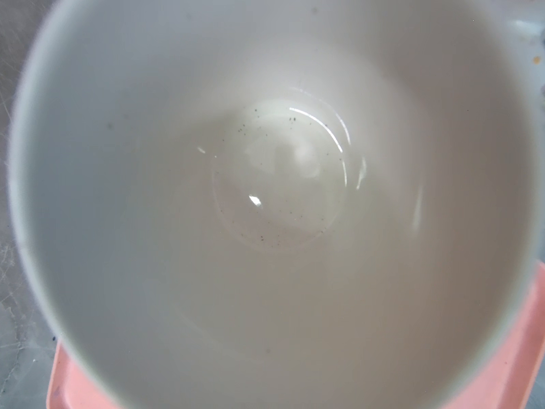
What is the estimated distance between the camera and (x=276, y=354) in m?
0.073

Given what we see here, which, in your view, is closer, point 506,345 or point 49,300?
point 49,300

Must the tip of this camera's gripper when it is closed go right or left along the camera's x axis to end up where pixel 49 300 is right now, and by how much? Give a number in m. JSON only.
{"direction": "left", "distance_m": 0.043}

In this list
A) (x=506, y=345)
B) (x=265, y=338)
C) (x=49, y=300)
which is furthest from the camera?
(x=506, y=345)

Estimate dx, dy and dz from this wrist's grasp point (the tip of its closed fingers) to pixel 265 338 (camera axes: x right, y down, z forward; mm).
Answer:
(0, -5, -15)

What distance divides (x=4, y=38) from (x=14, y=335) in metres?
0.269

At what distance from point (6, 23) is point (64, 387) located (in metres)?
0.327

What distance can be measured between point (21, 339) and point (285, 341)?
309 mm

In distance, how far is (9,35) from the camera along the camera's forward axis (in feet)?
0.679

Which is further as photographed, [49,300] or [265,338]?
[265,338]

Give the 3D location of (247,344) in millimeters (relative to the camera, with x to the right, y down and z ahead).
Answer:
(-8, 40, 72)

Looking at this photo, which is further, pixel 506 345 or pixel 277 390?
pixel 506 345

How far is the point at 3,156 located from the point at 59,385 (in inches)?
8.31

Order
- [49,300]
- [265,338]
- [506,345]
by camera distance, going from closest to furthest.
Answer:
[49,300], [265,338], [506,345]

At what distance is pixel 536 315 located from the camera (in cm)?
18.0

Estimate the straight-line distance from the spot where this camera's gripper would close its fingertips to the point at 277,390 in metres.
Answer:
0.035

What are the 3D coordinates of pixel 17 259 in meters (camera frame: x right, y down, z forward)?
(-0.249, 0.050, 0.223)

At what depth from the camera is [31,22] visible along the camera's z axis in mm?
205

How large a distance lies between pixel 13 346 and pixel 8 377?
0.104 feet

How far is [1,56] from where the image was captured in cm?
20.9

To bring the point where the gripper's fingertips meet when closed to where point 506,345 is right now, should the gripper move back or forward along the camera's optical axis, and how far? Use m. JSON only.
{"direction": "forward", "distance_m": 0.092}

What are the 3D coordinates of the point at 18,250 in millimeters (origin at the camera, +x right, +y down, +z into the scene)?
(-248, 42, 222)

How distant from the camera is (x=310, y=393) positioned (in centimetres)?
6.2

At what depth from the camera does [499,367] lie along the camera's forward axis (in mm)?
190

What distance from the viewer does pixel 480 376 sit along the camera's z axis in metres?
0.192

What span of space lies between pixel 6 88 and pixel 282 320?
1.048 feet

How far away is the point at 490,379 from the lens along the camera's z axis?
7.51 inches
